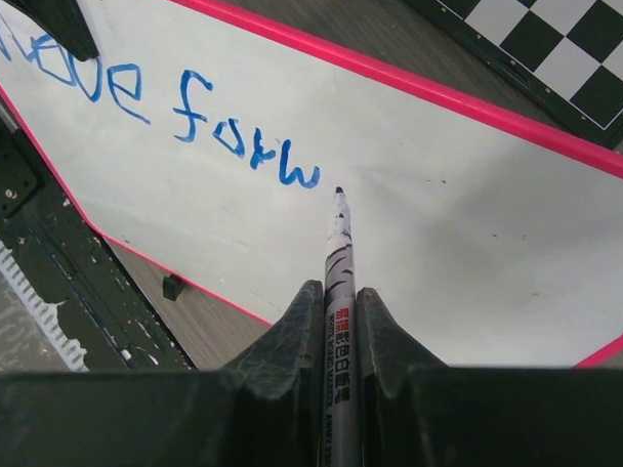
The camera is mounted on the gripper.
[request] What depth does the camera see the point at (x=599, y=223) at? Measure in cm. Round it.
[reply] 15 centimetres.
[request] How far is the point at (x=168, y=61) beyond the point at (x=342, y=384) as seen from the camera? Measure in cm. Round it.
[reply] 12 centimetres.
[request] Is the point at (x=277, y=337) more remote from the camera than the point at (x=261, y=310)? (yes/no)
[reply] No.
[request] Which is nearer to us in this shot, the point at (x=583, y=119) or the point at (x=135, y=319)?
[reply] The point at (x=583, y=119).
